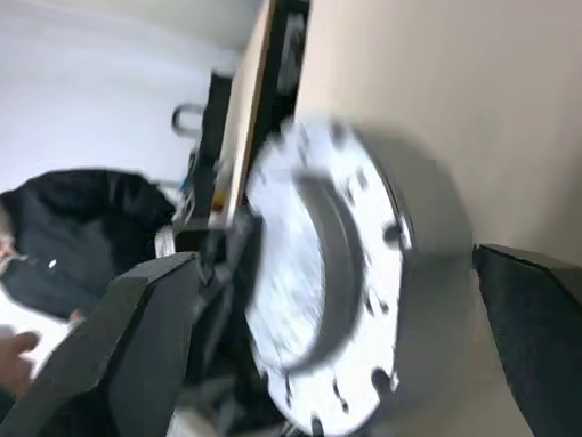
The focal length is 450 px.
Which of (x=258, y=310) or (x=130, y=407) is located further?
(x=258, y=310)

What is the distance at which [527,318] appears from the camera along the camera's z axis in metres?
0.082

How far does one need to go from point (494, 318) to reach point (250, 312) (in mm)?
82

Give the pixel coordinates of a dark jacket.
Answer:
(63, 237)

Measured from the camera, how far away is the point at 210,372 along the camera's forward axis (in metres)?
0.168

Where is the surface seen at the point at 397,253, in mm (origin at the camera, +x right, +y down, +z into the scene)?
(22, 8, 93)

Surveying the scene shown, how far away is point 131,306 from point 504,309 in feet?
0.229

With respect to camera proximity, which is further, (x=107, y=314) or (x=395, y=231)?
(x=395, y=231)

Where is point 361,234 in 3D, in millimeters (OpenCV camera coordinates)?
(16, 4, 103)

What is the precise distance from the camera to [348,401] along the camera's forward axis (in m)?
0.107

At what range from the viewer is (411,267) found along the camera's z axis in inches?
3.64

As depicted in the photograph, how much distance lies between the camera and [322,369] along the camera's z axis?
118 mm

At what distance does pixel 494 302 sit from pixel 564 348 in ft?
0.063

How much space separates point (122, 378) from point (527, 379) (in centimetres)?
6.9

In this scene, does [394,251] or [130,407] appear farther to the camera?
[394,251]

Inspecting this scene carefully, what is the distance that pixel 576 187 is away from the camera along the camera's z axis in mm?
152

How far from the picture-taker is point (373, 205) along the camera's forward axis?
100mm

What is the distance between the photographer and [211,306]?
0.160 meters
